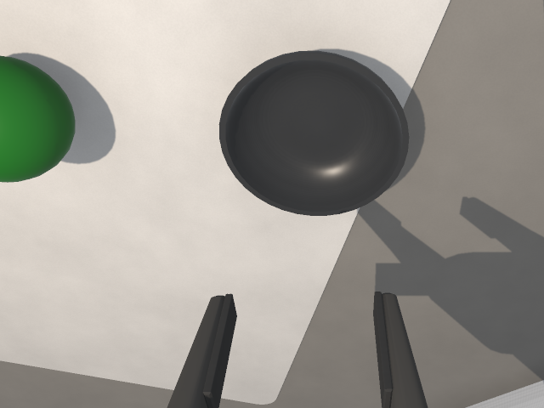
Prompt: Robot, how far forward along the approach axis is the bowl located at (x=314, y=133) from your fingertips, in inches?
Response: 4.6 inches in the pointing direction.

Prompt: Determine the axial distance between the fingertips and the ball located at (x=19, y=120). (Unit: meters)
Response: Roughly 0.078 meters ahead of the tips.

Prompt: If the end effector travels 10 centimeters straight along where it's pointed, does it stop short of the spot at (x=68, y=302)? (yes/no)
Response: yes

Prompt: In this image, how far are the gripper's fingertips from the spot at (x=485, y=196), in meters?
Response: roughly 0.162 meters

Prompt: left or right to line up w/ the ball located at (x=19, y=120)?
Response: Pretty sure it's left.

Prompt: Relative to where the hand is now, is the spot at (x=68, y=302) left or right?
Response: From what I can see, left.

